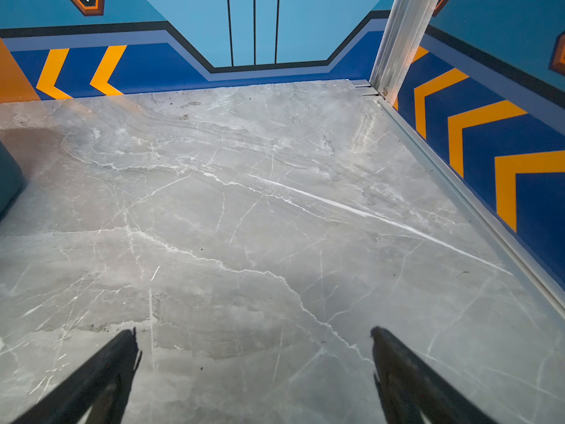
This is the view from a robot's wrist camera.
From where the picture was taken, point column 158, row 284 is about 17.3cm away.
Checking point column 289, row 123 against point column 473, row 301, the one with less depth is point column 473, row 301.
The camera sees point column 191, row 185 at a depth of 23.7cm.
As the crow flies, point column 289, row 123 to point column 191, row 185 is 15.6cm.
